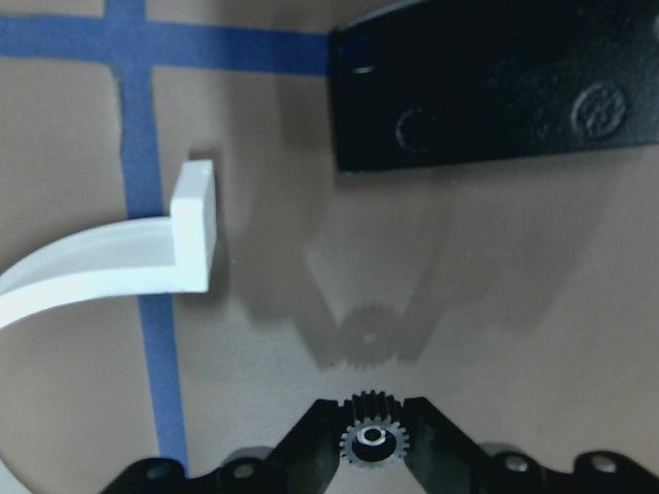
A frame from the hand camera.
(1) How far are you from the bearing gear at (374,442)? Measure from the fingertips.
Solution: 1.4 cm
